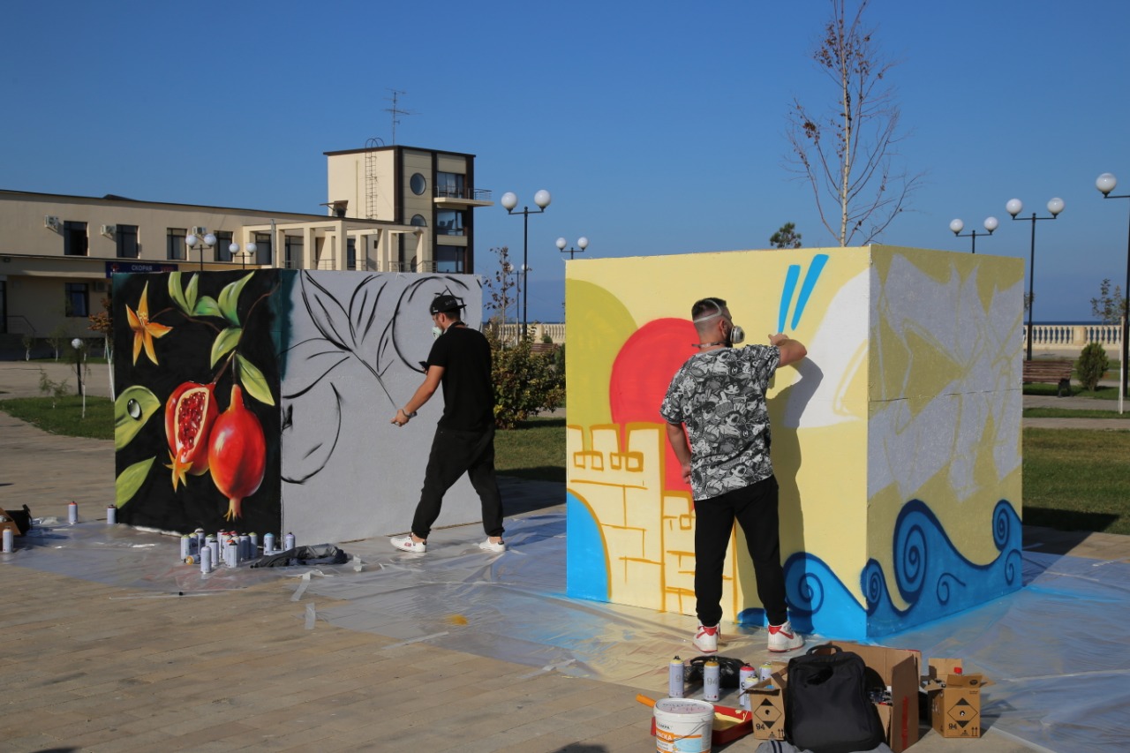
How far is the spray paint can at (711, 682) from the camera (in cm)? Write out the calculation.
Opposite edges: (712, 658), (712, 702)
Actual size ~ 20.0 cm
Size in pixels = 702 - 658 = 44 px
Focal length ~ 1140 px
Depth = focal length * actual size / size in pixels = 1140 * 20.0 / 44 = 518.2 cm
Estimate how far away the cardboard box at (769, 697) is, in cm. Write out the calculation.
Opposite edges: (776, 663), (780, 740)
Actual size ~ 31.1 cm
Size in pixels = sqrt((780 - 776)**2 + (740 - 663)**2) = 77 px
Depth = focal length * actual size / size in pixels = 1140 * 31.1 / 77 = 460.4 cm
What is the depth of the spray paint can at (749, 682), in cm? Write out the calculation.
Opposite edges: (748, 663), (748, 711)
Actual size ~ 21.2 cm
Size in pixels = 711 - 663 = 48 px
Depth = focal length * actual size / size in pixels = 1140 * 21.2 / 48 = 503.5 cm
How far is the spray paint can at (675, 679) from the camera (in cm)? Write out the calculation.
Opposite edges: (677, 655), (676, 697)
Actual size ~ 18.7 cm
Size in pixels = sqrt((677 - 676)**2 + (697 - 655)**2) = 42 px
Depth = focal length * actual size / size in pixels = 1140 * 18.7 / 42 = 507.6 cm
